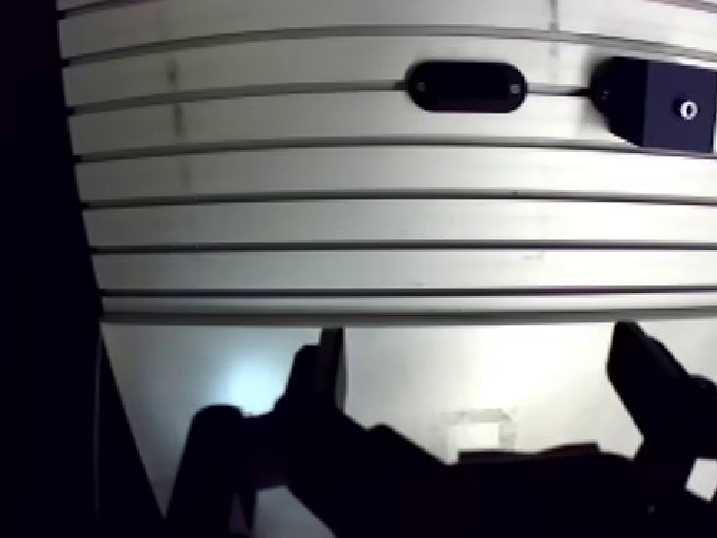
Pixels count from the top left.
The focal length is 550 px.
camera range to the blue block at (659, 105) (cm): 38.5
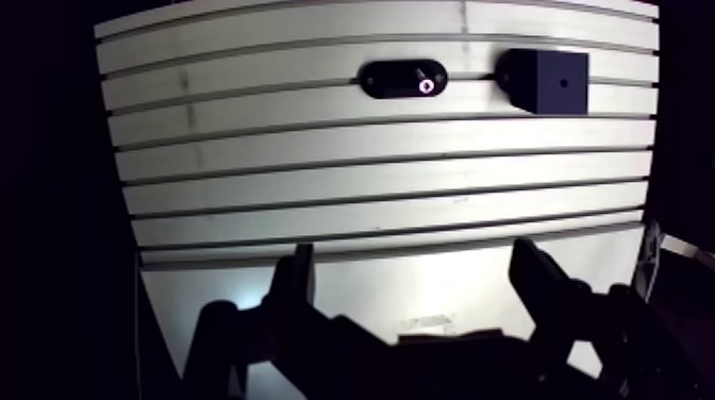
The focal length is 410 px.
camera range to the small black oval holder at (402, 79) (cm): 45.4
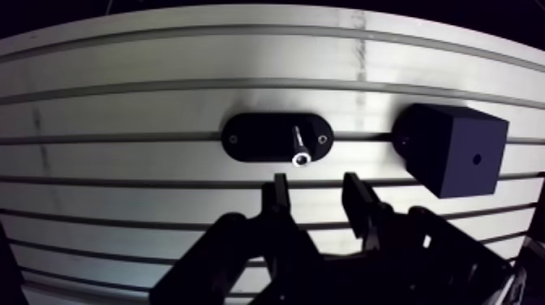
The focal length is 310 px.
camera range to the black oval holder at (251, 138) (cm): 28.2
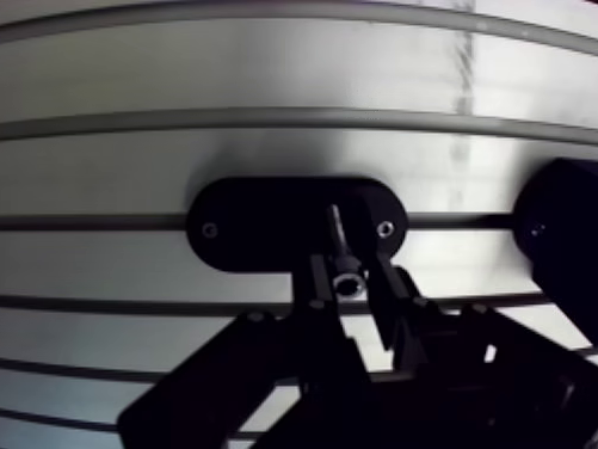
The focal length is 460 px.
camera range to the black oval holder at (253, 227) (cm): 20.7
